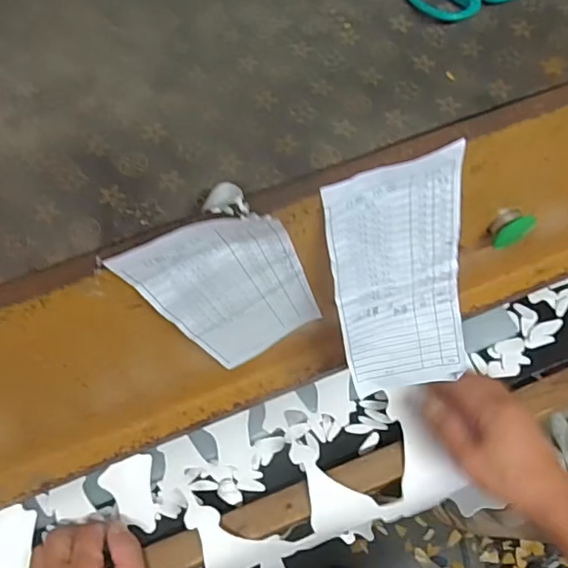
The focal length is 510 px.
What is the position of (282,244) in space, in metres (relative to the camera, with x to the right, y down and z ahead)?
(-0.001, -0.025, 0.324)

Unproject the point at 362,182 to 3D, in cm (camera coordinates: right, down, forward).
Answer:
(4.7, -6.0, 30.0)

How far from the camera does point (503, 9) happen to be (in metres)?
0.382

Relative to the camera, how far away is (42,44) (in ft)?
1.303

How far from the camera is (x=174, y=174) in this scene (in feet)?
1.102

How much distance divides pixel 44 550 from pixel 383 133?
48.3cm

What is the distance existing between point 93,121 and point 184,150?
7.0 cm

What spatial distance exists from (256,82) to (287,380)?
0.285 metres

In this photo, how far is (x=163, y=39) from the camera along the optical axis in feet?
1.296

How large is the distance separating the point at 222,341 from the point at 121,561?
24.8 cm

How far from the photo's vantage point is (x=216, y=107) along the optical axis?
0.354 m

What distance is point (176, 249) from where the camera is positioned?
278mm

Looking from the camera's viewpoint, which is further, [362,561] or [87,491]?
[362,561]

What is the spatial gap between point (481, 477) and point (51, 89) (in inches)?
18.10

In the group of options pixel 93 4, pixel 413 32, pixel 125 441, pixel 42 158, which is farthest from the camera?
pixel 125 441

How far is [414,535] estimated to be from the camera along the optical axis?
50.75 inches

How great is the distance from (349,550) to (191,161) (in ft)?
4.013

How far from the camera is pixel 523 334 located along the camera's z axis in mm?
591

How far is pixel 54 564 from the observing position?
46.7 centimetres

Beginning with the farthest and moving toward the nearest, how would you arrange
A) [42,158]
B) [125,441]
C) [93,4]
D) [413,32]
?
[125,441]
[93,4]
[413,32]
[42,158]

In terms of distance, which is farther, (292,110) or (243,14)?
(243,14)

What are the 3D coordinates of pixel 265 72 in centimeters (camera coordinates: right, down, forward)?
(-1.3, -15.2, 36.5)

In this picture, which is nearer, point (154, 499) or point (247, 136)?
point (247, 136)
